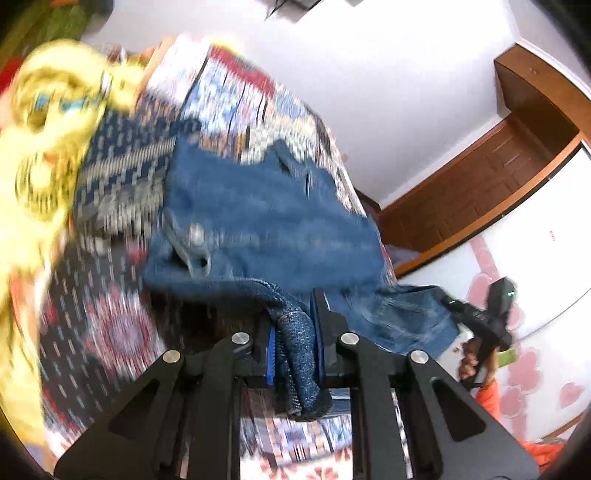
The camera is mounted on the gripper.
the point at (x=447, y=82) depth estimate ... 114 centimeters.
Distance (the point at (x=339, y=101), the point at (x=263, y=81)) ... 98 centimeters.
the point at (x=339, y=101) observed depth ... 133 centimeters.
